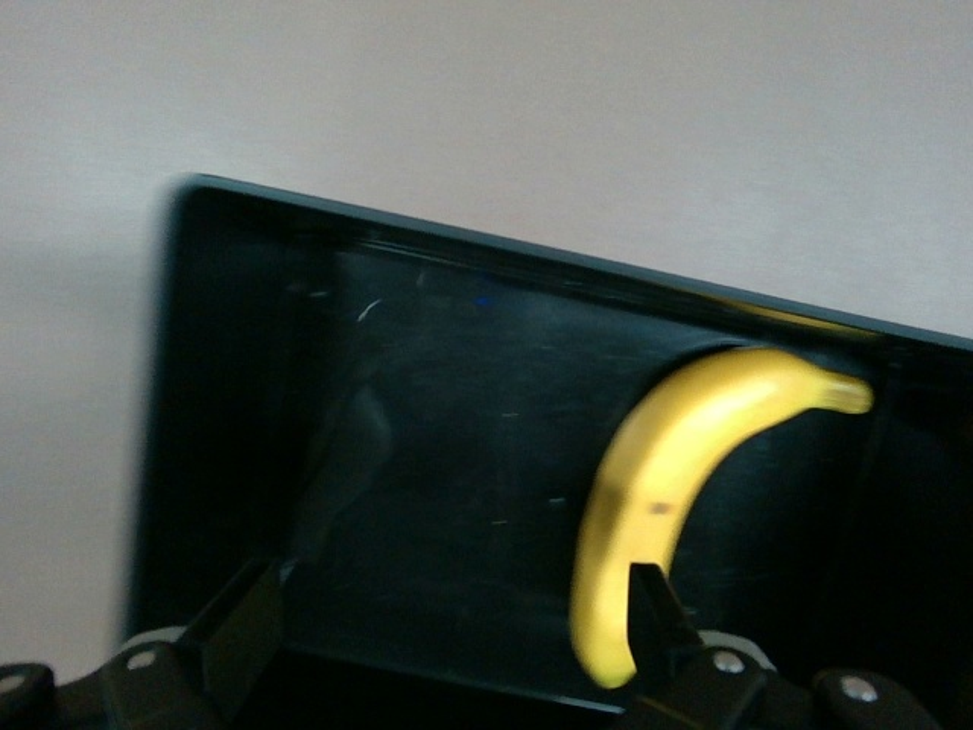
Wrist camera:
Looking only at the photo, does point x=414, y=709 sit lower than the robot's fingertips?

Yes

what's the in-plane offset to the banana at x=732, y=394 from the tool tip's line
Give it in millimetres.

116 millimetres to the right, then 44 millimetres up

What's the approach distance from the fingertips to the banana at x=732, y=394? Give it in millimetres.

Around 99 millimetres

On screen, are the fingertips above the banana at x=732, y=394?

No

